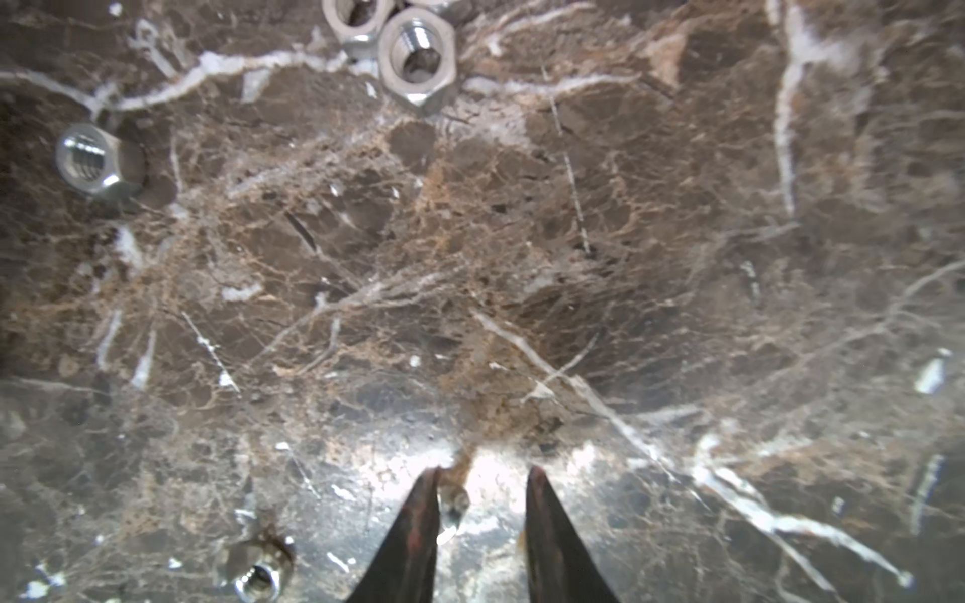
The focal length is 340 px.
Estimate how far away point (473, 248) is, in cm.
11.7
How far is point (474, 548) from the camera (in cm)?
12.8
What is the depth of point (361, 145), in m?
0.116
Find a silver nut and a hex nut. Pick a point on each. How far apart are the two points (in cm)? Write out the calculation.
Silver nut: at (98, 160), depth: about 11.9 cm
Hex nut: at (363, 21), depth: about 11.3 cm
Difference across the image: about 10.4 cm
Depth difference = 11.9 - 11.3 = 0.6 cm
Total distance = sqrt(difference across the image^2 + depth difference^2) = sqrt(10.4^2 + 0.6^2) = 10.4 cm
